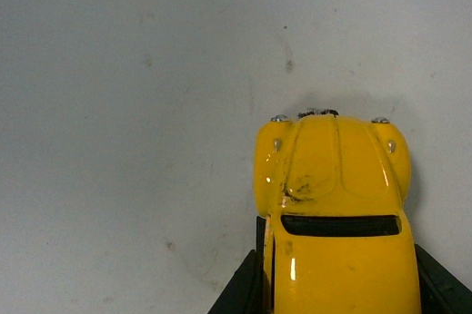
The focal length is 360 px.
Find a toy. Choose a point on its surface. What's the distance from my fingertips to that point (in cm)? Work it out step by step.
Where the fingertips would meet: pixel (317, 257), depth ≈ 10.0 cm
Toy: pixel (338, 226), depth ≈ 9.0 cm
Forward = object depth - fingertip depth = 9.0 - 10.0 = -1.0 cm
Right of the fingertips ≈ 0.5 cm
Down from the fingertips ≈ -1.0 cm
Distance = √(forward² + right² + down²) = √((-1.0)² + 0.5² + (-1.0)²) = 1.5 cm
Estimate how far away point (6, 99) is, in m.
0.13
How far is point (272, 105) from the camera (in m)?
0.13
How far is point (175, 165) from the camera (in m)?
0.12
